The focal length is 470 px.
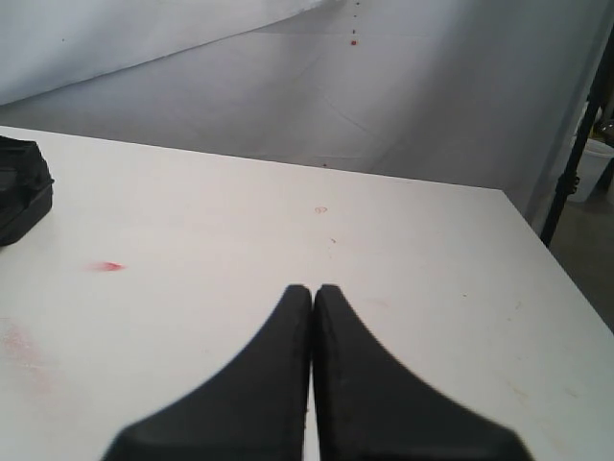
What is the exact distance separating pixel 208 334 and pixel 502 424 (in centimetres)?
23.1

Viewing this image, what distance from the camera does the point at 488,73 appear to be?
93.4cm

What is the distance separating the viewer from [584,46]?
0.91 meters

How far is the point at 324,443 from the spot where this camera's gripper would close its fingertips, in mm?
38

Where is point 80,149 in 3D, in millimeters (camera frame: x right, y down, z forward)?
(-306, -85, 646)

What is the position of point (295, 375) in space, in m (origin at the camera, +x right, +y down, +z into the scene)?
(-0.002, 0.026, 0.075)

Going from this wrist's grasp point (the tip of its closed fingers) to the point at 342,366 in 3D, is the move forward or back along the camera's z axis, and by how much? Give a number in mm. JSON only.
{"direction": "back", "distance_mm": 42}

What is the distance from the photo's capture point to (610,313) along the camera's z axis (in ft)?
5.67

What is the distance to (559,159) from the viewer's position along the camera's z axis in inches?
40.10

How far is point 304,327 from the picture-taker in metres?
0.09

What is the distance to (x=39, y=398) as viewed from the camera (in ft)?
1.03

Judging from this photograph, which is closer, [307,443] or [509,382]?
[307,443]

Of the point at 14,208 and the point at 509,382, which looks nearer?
the point at 509,382

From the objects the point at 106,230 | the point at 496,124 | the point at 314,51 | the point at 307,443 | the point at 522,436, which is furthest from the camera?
the point at 496,124

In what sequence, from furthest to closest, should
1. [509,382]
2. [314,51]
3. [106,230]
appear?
[314,51] → [106,230] → [509,382]

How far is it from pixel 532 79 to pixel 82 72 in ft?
2.88

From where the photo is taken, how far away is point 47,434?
294 mm

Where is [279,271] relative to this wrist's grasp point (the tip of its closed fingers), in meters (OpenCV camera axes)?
(-0.028, 0.026, 0.352)

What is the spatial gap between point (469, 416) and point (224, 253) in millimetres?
438

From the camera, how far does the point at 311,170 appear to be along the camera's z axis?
69.4 centimetres

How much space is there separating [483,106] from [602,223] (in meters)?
1.83

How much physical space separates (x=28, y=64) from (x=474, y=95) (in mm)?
870

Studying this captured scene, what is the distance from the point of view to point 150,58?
90.8 centimetres

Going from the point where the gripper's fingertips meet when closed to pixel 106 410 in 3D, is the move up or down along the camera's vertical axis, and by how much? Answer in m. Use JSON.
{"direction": "down", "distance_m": 0.097}

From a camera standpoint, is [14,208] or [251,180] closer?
[14,208]

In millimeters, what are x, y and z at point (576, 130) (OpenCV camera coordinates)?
(561, -170, 992)

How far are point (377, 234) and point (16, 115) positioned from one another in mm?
814
